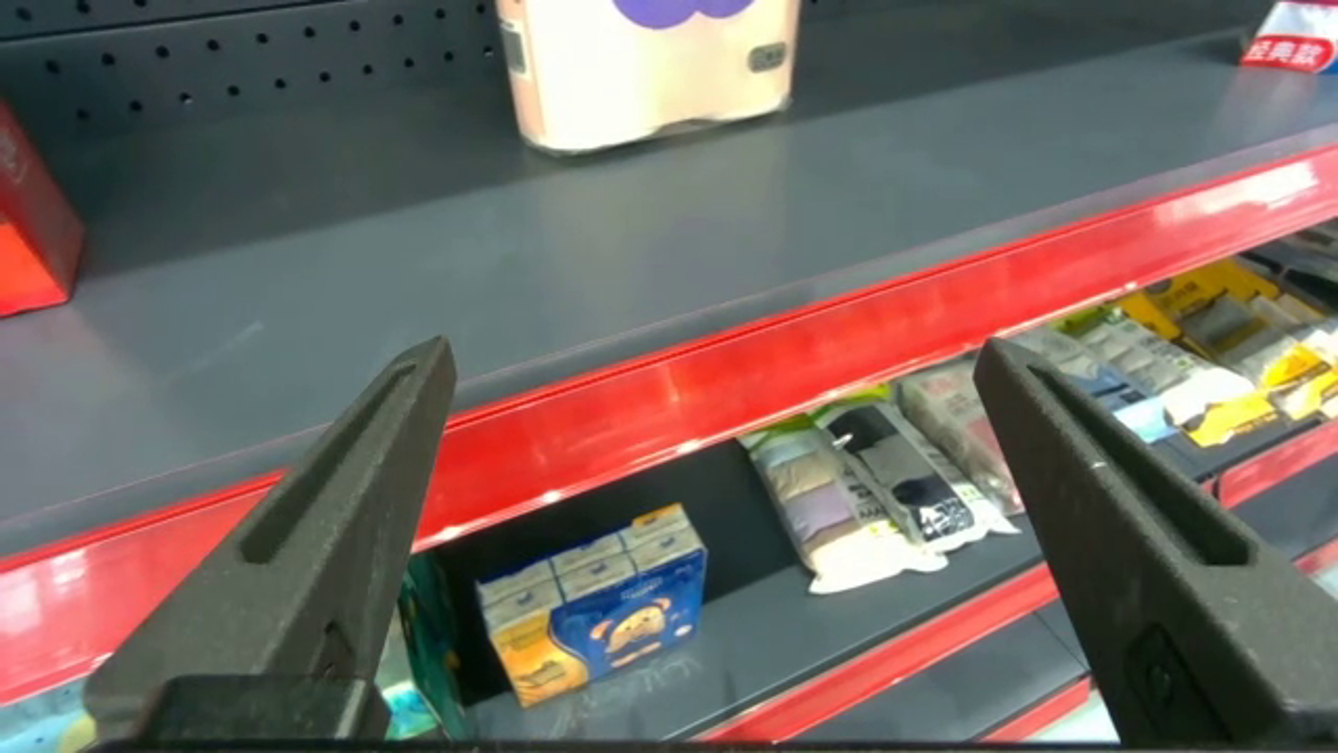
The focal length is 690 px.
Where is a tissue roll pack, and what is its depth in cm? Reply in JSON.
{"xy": [634, 70], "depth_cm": 33.3}
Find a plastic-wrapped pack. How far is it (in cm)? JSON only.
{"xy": [954, 515], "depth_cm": 61.0}
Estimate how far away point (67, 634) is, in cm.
21.4
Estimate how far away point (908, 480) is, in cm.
63.2
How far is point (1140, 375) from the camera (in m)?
0.736
